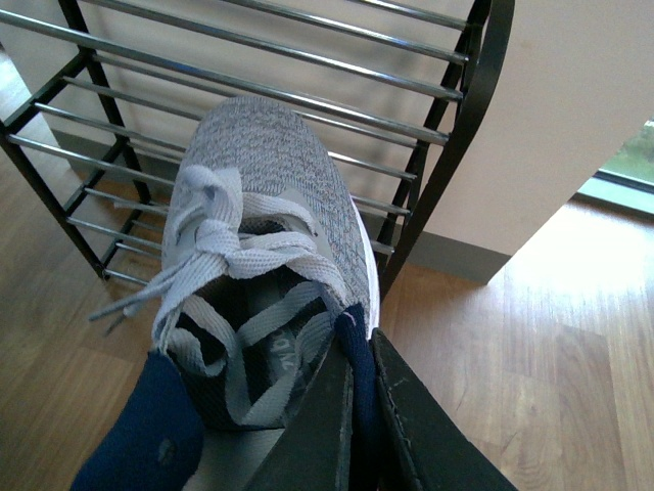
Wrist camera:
- Give me the depth of point <65, 208>. (in millimeters)
- 564 mm.
- Give me the depth of point <439, 296>. (in millimeters)
- 764 mm.
- Give me the depth of point <191, 435>. (in millimeters)
- 100 mm.
- Give me the depth of point <343, 264>. (in millimeters)
- 124 mm.
- Give me the depth of point <262, 329>. (in millimeters)
- 129 mm.
